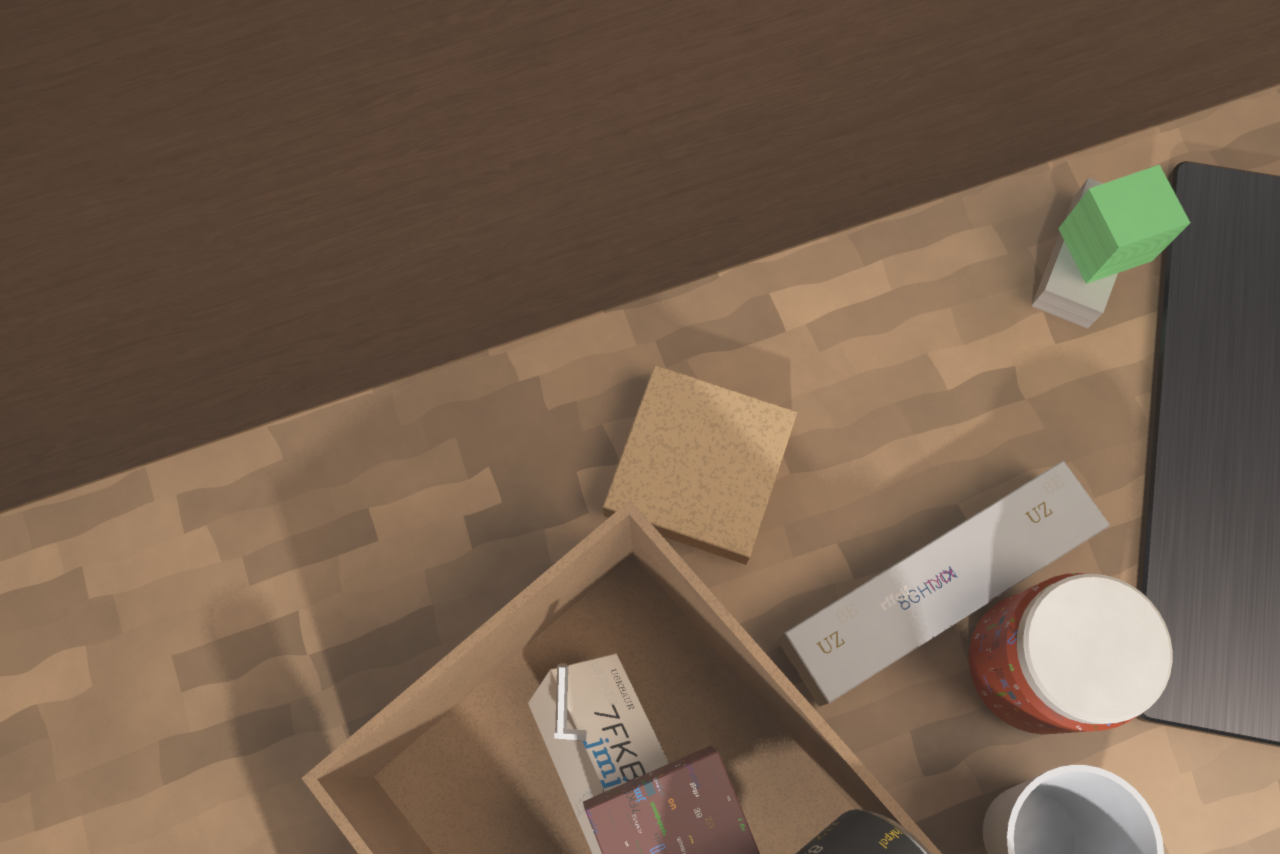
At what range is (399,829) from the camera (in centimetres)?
62.3

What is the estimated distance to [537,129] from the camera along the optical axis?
5.936 feet

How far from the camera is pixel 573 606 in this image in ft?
2.254

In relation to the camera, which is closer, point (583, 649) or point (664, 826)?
point (664, 826)

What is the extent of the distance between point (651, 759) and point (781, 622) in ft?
0.395

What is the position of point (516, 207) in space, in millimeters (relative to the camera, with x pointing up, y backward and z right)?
(327, -1774, -184)

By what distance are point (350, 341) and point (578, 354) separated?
106.1 centimetres

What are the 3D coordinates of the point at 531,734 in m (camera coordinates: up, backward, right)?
(-0.172, -0.668, -0.061)

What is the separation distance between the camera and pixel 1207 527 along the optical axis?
68.7 centimetres

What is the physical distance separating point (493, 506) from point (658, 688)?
144mm

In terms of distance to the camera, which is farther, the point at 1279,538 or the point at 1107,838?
the point at 1279,538

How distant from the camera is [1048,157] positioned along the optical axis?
1.788 m

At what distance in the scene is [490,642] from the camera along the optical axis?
59.0 centimetres

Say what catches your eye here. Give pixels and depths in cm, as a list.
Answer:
- box (941, 583): 65.1 cm
- jar (1071, 655): 58.1 cm

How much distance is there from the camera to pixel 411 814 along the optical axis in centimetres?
65.7

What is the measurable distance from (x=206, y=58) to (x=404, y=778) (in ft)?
4.960

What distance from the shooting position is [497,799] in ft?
2.161

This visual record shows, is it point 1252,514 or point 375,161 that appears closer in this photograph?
point 1252,514
